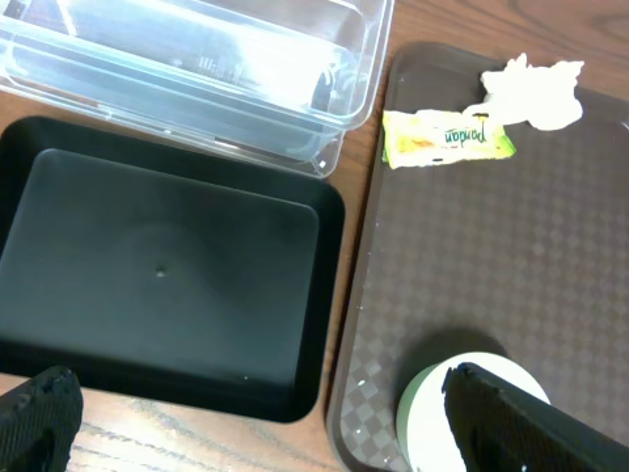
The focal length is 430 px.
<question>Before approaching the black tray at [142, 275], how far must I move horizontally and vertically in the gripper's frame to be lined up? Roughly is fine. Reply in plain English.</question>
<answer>Go 10 centimetres to the left and 11 centimetres down.</answer>
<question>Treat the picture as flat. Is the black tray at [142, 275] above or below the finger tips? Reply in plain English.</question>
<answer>In the picture, the black tray at [142, 275] is above the finger tips.</answer>
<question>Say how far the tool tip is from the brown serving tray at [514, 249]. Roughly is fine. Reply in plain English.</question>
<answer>Approximately 38 centimetres.</answer>
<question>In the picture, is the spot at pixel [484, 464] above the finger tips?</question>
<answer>No.</answer>
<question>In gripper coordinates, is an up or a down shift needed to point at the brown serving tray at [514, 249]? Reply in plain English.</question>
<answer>The gripper should go down.</answer>
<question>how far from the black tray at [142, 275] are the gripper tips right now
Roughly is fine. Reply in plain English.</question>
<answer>26 centimetres from the fingertips.</answer>
